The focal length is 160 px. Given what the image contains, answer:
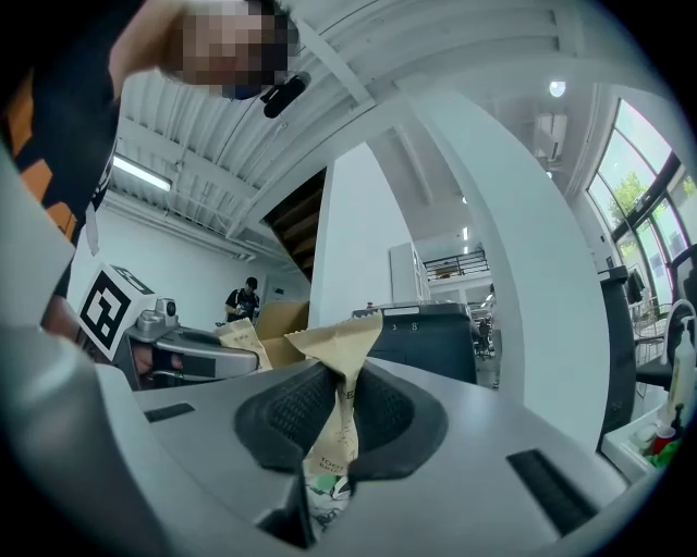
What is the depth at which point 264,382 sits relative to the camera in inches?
2.40

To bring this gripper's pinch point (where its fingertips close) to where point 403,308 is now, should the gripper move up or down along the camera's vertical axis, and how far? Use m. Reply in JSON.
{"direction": "down", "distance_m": 0.071}

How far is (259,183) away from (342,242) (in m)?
1.607

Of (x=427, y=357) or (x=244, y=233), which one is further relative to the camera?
(x=244, y=233)

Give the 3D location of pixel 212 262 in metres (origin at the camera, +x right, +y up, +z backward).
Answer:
(-2.705, 0.244, -2.766)

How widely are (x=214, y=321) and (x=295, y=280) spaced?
2.190 m

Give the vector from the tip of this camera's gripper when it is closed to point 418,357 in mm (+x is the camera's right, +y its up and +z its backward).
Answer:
(277, -258, -442)

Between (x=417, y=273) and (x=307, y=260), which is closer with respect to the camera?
(x=417, y=273)

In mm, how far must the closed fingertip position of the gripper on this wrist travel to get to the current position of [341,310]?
910

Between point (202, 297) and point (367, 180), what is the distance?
346.8cm

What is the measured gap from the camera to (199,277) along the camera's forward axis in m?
2.522

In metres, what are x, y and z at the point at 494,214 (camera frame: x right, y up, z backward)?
(0.343, 0.139, -0.290)

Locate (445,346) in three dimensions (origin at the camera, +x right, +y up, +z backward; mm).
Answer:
(367, -266, -524)

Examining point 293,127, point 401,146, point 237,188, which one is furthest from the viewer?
point 401,146

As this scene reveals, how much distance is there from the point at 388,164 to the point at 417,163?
851 mm

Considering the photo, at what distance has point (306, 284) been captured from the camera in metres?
4.370

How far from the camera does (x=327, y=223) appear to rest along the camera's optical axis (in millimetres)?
1066

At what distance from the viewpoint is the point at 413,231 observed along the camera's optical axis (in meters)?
5.716

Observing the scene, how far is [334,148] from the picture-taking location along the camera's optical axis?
122.6cm

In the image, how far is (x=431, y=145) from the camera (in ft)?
10.710

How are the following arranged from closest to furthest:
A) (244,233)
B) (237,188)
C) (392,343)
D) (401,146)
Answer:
(392,343)
(237,188)
(244,233)
(401,146)

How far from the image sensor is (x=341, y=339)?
0.293 ft

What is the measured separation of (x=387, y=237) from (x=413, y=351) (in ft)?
5.276

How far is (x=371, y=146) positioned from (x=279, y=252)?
3680mm

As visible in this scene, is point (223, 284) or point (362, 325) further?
point (223, 284)

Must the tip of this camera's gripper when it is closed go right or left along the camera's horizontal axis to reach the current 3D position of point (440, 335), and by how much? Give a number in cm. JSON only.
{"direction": "right", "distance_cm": 35.8}

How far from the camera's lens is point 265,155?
145.3 cm
